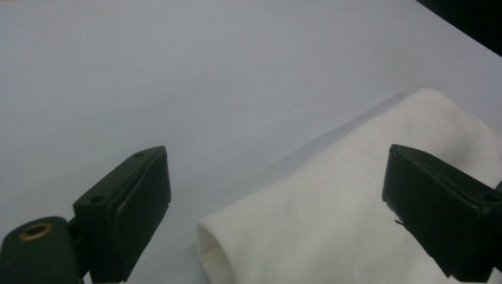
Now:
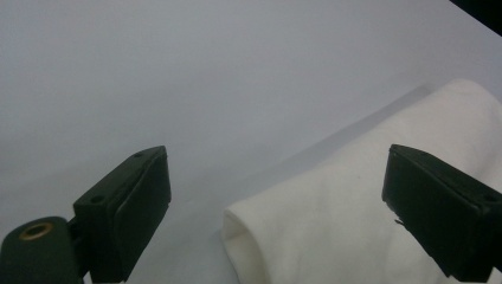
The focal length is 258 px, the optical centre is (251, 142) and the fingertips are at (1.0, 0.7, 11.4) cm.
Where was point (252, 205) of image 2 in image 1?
[223, 217]
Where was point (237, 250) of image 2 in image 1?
[210, 264]
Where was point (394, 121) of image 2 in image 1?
[364, 129]
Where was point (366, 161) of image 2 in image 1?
[336, 168]
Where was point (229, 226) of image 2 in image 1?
[202, 240]
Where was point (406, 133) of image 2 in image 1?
[375, 139]
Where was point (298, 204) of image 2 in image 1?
[271, 213]
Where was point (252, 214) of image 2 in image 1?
[222, 226]
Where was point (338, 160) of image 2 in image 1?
[310, 168]
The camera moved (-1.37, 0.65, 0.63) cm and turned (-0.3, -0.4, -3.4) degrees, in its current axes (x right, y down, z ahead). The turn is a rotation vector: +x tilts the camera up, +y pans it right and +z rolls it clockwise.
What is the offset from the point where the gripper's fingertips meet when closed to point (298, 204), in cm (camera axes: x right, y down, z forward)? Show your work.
Match in image 1: (271, 213)
Lens distortion: small
Corrected for the turn = (271, 213) rotated by (0.3, 0.4, 3.4) degrees = (269, 213)
Disparity in x = 269 - 298 = -29 px
Pixels from centre = 269 - 251 = 18 px
Depth = (focal length · move right - pixels from centre · move ahead) / disparity = (258 · (-1.37) - 18 · 0.63) / (-29) = (-353.46 - 11.34) / (-29) = -364.8 / (-29) = 12.6 cm
Right of the camera = (x - centre x) · depth / focal length = (298 - 251) · 12.6 / 258 = 2.3 cm
Down from the camera = (y - centre y) · depth / focal length = (204 - 142) · 12.6 / 258 = 3.0 cm
From the fingertips = (right, down, depth) - fingertips = (2.3, 3.0, 12.6) - (1.0, 0.7, 11.4) = (1.3, 2.3, 1.2) cm
Between the fingers? no
